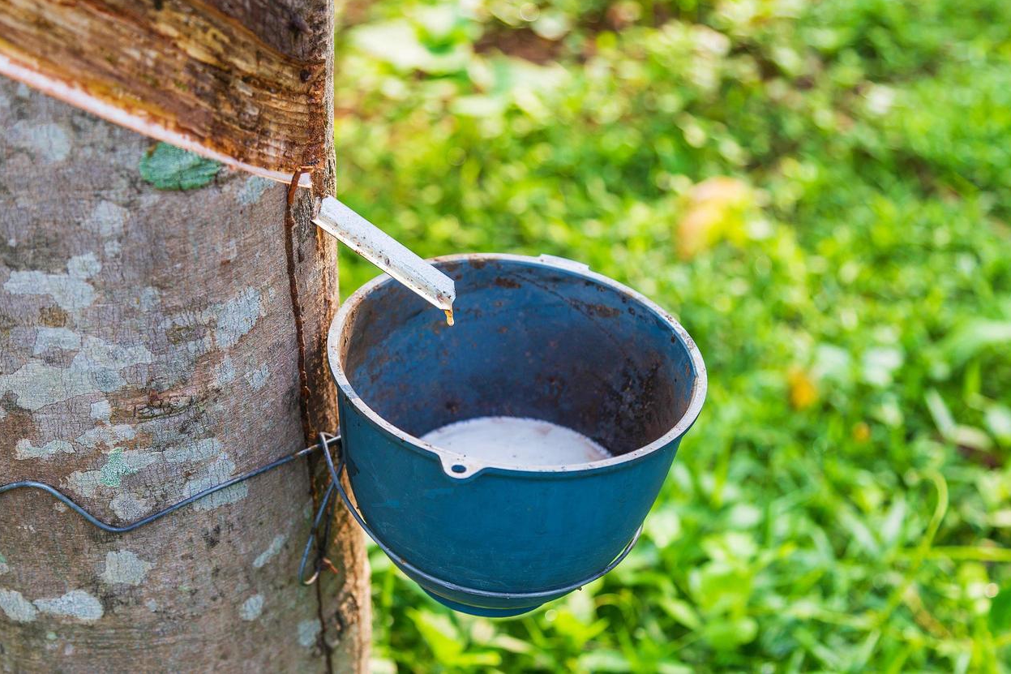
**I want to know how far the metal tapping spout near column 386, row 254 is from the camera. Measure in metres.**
About 0.555 metres

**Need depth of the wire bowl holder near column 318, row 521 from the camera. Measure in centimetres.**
About 60.6 centimetres

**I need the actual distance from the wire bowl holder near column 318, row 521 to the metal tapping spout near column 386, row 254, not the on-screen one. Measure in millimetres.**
About 121 millimetres

